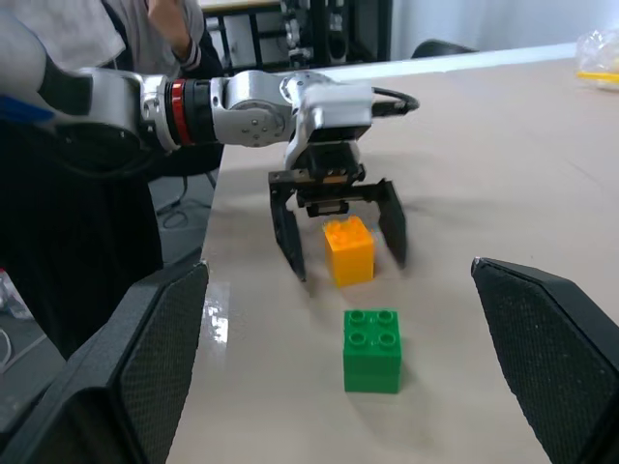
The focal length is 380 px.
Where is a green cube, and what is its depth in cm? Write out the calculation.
Position in the image: (372, 347)
Edges: (372, 310), (372, 391)
Span in pixels = 391 - 310 = 81 px
Actual span: about 4.6 cm
Depth = focal length * actual span / span in pixels = 380 * 4.6 / 81 = 21.6 cm
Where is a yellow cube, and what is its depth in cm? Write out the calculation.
Position in the image: (349, 242)
Edges: (344, 221), (356, 282)
Span in pixels = sqrt((356 - 344)^2 + (282 - 221)^2) = 62 px
Actual span: about 4.7 cm
Depth = focal length * actual span / span in pixels = 380 * 4.7 / 62 = 28.8 cm
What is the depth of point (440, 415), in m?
0.20
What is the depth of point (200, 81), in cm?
34.3
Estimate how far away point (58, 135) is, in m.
0.31
